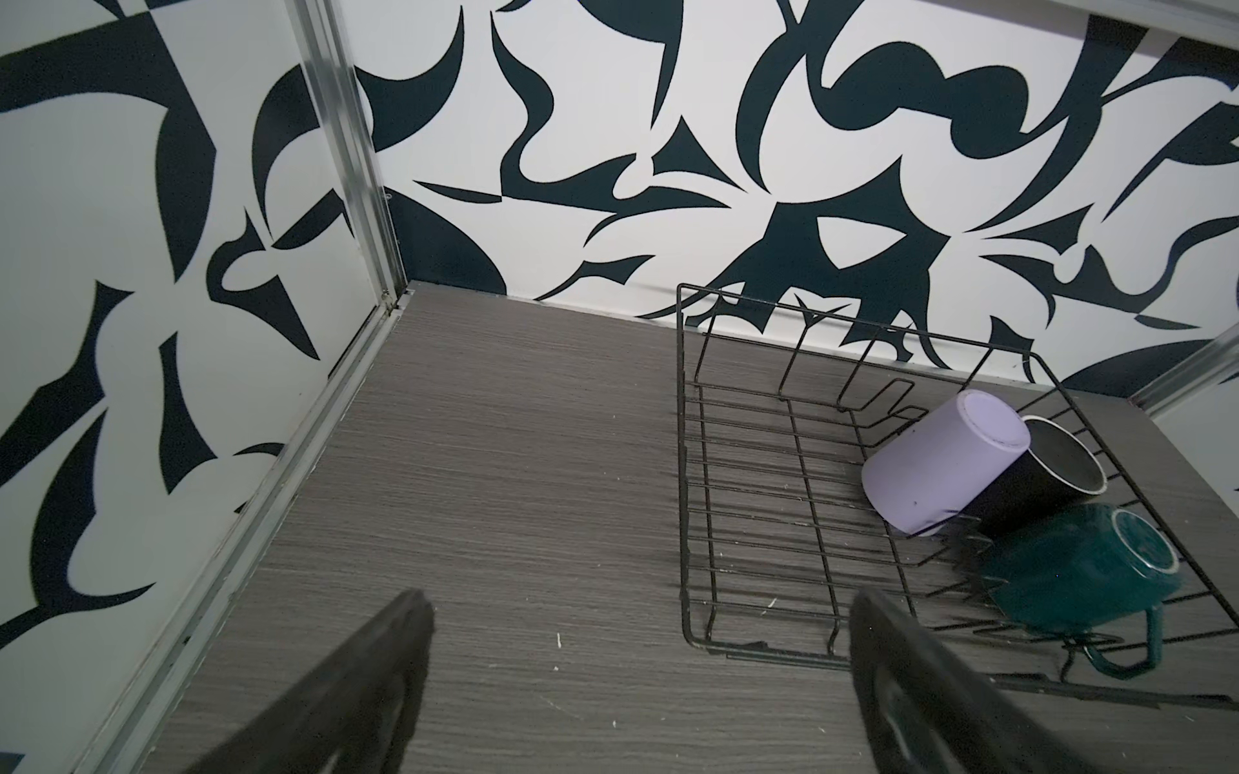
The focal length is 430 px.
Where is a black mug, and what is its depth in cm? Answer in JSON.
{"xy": [1056, 474], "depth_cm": 38.0}
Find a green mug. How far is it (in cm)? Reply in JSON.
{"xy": [1086, 568], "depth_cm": 33.7}
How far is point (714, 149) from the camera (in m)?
0.469
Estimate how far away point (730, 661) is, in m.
0.349
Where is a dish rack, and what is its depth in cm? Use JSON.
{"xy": [785, 415], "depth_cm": 53.8}
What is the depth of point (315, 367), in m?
0.446
